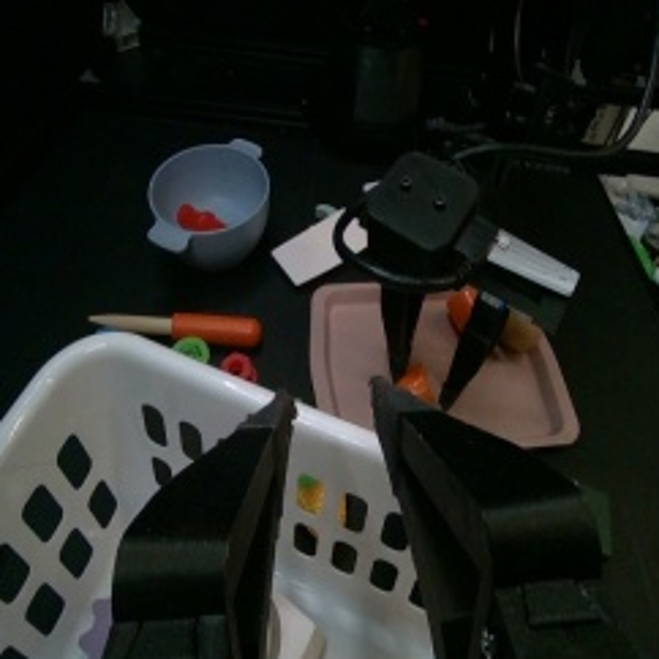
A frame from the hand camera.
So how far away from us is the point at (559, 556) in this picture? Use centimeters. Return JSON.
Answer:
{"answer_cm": 7.1}
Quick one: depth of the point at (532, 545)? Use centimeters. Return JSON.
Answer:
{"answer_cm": 7.1}
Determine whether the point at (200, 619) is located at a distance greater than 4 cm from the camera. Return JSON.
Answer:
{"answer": true}
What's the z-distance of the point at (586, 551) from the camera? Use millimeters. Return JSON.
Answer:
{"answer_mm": 72}
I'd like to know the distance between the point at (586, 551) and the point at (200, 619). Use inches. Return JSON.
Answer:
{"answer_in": 2.6}
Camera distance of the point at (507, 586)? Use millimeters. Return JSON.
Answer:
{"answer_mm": 71}
